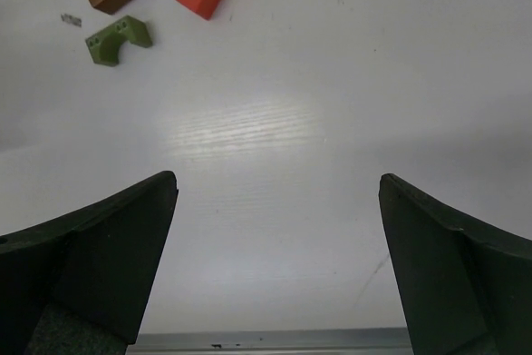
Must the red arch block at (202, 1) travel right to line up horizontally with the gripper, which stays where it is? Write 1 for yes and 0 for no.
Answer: 1
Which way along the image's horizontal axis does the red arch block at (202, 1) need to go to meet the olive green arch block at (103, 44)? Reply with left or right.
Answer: left
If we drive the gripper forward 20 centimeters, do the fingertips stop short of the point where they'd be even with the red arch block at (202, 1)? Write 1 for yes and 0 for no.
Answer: 1
